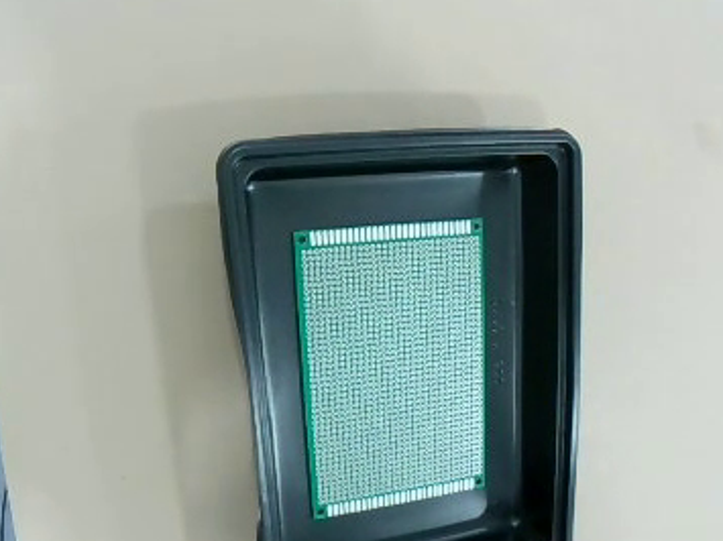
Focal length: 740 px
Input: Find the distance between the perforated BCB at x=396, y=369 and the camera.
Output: 295 mm
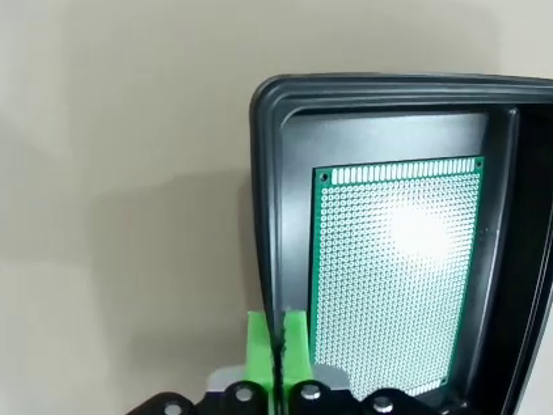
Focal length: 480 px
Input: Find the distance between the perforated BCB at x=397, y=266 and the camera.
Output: 166 mm
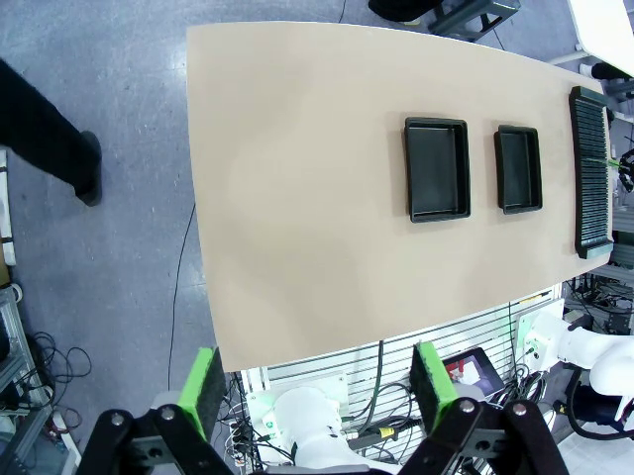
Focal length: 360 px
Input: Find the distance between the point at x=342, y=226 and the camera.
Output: 610 mm
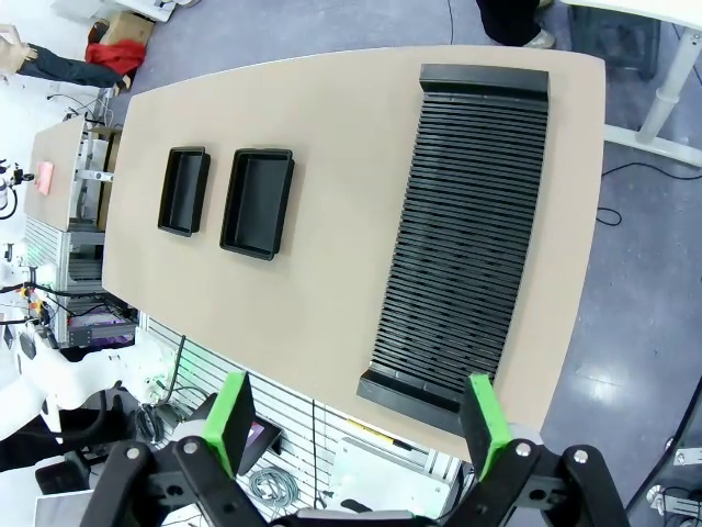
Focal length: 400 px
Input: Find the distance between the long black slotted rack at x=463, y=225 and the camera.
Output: 496 mm
